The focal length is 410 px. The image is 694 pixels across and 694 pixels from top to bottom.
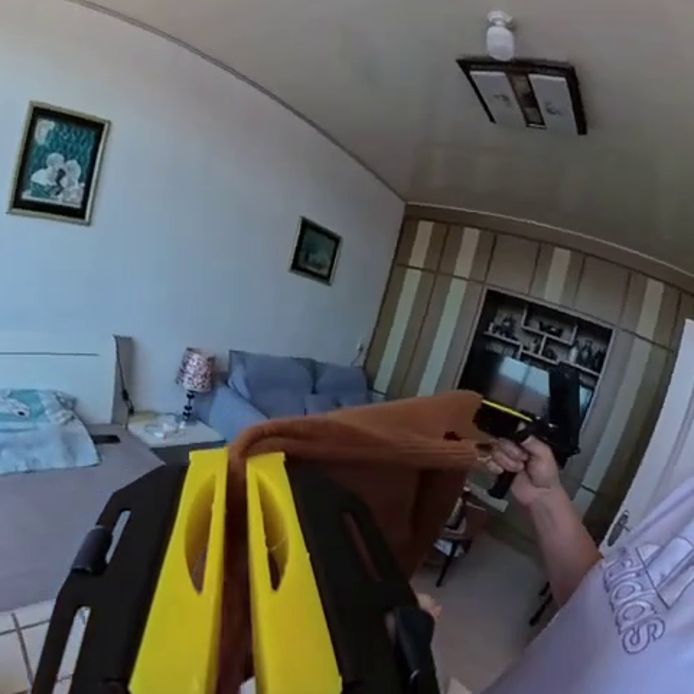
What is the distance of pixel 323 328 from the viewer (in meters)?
4.307

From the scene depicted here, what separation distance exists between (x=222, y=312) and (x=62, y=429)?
1.652m

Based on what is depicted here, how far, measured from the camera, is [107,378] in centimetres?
227.7

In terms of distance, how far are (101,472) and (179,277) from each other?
1568 millimetres

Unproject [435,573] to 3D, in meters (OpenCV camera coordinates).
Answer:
(0.835, 1.791, 3.073)

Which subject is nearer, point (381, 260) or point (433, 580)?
point (433, 580)

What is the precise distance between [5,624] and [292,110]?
398.0cm

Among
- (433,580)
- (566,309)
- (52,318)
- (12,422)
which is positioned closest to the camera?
(12,422)

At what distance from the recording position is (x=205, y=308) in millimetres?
2975

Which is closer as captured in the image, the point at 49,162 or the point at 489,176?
the point at 49,162

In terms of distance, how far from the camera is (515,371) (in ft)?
15.412

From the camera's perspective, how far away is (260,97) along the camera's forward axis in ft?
10.115

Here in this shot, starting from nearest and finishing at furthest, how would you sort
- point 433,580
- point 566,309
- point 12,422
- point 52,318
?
point 12,422
point 52,318
point 433,580
point 566,309

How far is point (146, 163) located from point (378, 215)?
2.877 meters

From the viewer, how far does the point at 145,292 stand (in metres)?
2.528

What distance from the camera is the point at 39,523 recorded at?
109.5cm

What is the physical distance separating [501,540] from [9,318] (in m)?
4.964

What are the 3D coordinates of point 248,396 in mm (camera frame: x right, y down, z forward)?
(-736, 363, 3033)

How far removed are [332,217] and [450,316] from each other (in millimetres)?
1763

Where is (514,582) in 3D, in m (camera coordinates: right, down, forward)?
(1.776, 2.090, 3.461)

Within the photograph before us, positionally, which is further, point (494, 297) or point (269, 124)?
point (494, 297)

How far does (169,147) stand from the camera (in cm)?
251.4

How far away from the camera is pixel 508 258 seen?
460.6cm
